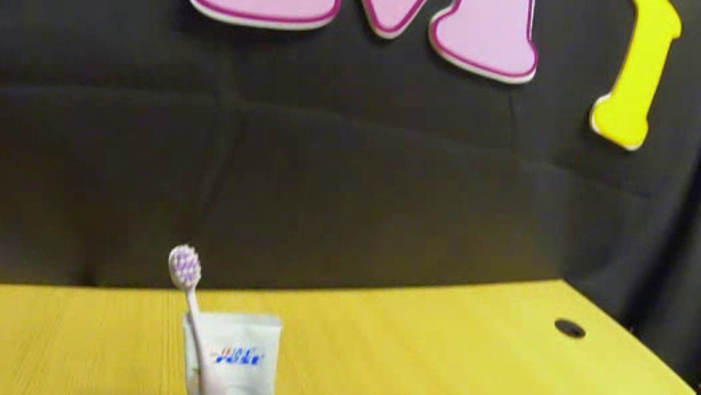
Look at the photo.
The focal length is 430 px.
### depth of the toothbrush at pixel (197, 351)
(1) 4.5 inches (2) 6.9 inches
(2) 6.9 inches

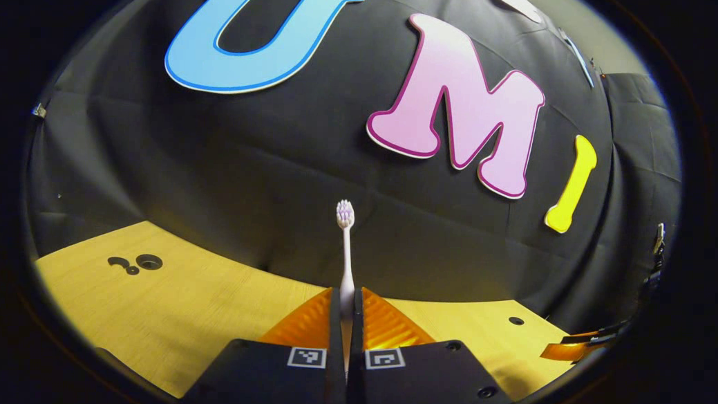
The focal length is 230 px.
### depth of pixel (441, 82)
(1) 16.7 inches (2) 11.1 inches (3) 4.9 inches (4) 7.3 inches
(2) 11.1 inches

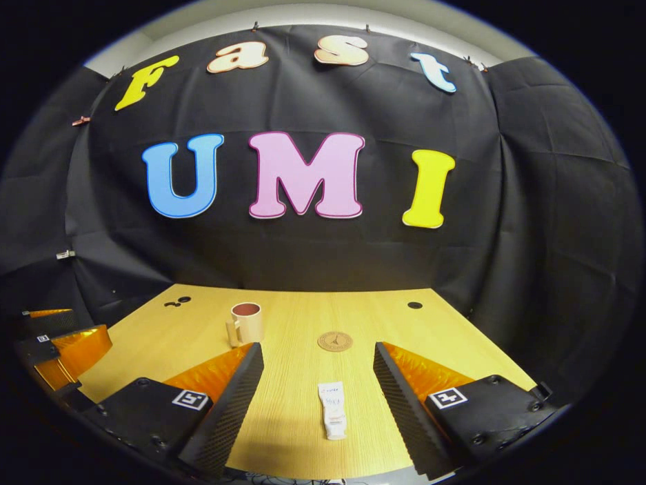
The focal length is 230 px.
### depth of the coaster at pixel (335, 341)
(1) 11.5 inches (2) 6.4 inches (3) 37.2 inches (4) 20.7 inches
(4) 20.7 inches

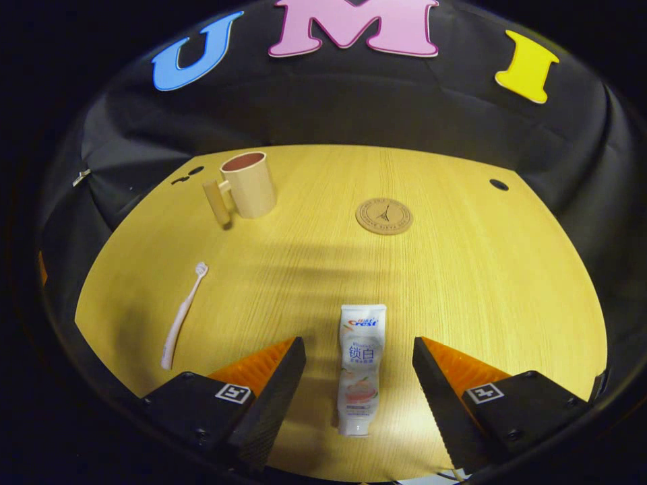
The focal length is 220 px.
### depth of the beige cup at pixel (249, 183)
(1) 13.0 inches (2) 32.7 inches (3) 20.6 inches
(1) 13.0 inches

